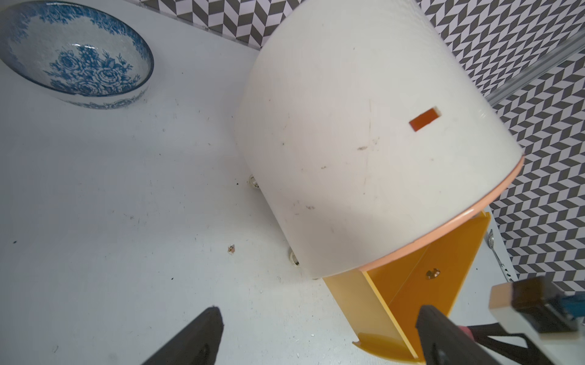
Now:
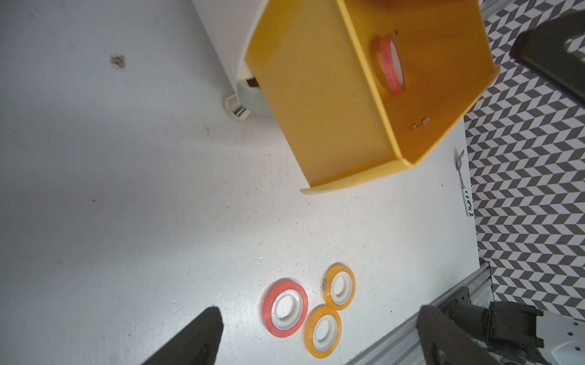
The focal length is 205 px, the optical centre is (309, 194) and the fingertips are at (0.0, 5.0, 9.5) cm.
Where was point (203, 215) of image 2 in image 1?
[278, 347]
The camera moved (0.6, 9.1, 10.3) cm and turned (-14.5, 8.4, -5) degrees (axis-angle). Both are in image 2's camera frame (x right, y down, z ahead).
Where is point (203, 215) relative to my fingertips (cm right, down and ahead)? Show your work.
Same point in image 1: (278, 347)
Lens distortion: small, but non-square pixels can throw off triangulation
Depth ≈ 19.5 cm
Right of the camera = (x − centre x) × depth ÷ focal length = (203 − 309) × 19.5 ÷ 205 = -10.1 cm
Down from the camera = (y − centre y) × depth ÷ focal length = (215 − 194) × 19.5 ÷ 205 = 2.0 cm
Offset = (right, down, depth) − fingertips = (-10.1, 2.0, 19.5) − (0.0, 5.0, 9.5) = (-10.1, -3.0, 10.0) cm
Is that point where the fingertips would close? no
